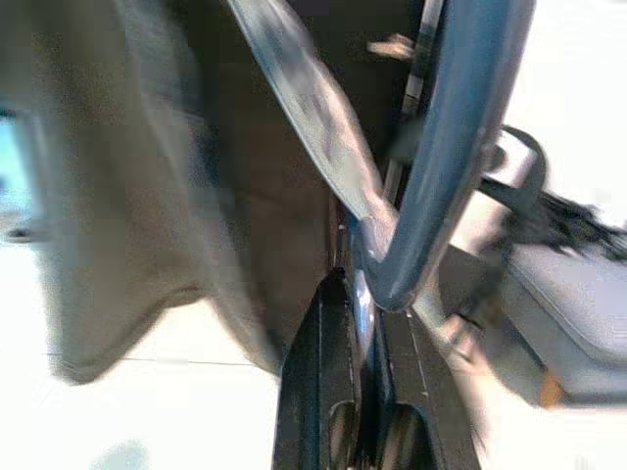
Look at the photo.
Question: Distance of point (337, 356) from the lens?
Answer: 2.7 inches.

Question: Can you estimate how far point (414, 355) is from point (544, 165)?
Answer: 36.5 inches.

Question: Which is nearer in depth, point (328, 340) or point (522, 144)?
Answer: Point (328, 340).

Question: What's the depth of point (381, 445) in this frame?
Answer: 2.6 inches.

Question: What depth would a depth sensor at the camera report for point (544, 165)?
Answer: 33.5 inches.

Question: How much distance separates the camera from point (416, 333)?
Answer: 2.9 inches.

